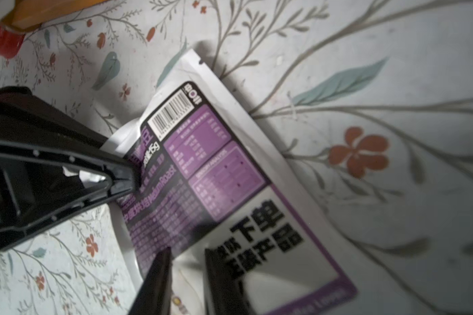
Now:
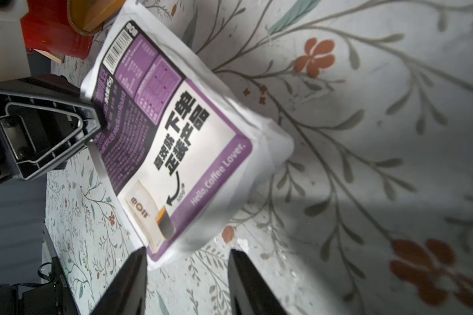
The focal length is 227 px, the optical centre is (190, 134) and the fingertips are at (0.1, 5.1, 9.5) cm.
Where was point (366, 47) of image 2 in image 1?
[435, 160]
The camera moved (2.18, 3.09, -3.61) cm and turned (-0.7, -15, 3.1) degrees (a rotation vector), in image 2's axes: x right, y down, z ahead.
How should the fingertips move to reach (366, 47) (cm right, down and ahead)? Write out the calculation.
Same point in image 1: (435, 160)
Lens distortion: small
Corrected for the turn = (435, 160) rotated by (0.7, 15, -3.1) degrees = (621, 147)
Shift in x = 621 - 366 = 255 px
Pixels from centre = 621 - 190 = 431 px
Depth = (focal length · move right - pixels from centre · move ahead) / shift = (227 · 2.18 - 431 · (-3.61)) / 255 = (494.86 - (-1555.91)) / 255 = 2050.77 / 255 = 8.0 cm
Right of the camera ≈ 6.2 cm
Down from the camera ≈ -2.9 cm
From the fingertips = (right, down, depth) - fingertips = (6.2, -2.9, 8.0) - (0.1, 5.1, 9.5) = (6.1, -8.0, -1.5) cm
Between the fingers? no
